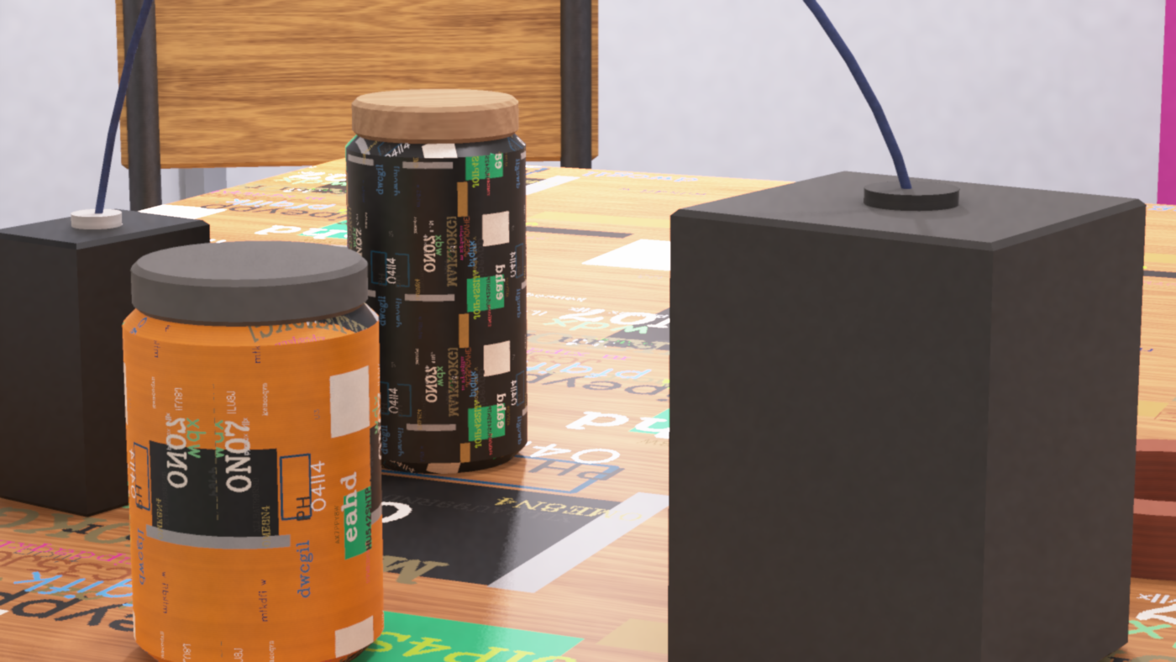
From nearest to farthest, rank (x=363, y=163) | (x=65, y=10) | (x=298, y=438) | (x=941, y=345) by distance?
(x=941, y=345) < (x=298, y=438) < (x=363, y=163) < (x=65, y=10)

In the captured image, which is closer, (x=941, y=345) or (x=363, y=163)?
(x=941, y=345)

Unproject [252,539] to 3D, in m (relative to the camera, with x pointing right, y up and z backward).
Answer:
(-0.105, -0.065, -0.829)

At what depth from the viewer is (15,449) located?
1.05 metres

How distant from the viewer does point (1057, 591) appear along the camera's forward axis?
82.5 cm

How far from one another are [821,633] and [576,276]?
2.424 ft

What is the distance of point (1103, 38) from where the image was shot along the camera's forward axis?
3938 millimetres

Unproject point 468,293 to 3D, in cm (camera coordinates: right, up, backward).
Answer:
(-4.9, 1.5, -108.1)

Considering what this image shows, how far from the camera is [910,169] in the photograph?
3940 millimetres

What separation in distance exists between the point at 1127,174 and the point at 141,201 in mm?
2075

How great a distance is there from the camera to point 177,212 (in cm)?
177.8

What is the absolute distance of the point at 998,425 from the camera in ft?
2.55

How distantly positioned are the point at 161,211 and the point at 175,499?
0.97 meters

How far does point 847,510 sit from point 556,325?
1.993 feet

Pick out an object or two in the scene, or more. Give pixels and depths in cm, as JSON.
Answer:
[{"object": "jar", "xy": [443, 272], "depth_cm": 107.6}]

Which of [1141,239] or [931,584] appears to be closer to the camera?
[931,584]

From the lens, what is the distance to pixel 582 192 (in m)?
1.86

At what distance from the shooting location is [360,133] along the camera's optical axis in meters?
1.08
